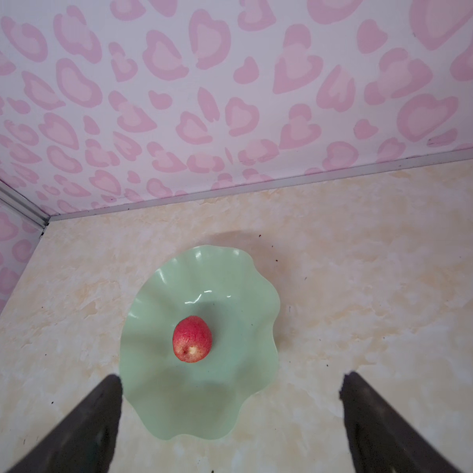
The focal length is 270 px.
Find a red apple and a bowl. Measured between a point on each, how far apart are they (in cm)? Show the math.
Red apple: pixel (193, 339), depth ≈ 34.3 cm
Bowl: pixel (185, 398), depth ≈ 33.8 cm
Offset in the image plane ≈ 6.9 cm
Depth offset = 34.3 - 33.8 = 0.5 cm
Straight-line distance = sqrt(offset in the image plane^2 + depth offset^2) = sqrt(6.9^2 + 0.5^2) = 6.9 cm
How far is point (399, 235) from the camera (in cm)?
36.6
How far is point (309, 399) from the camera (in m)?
0.310
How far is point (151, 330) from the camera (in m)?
0.395
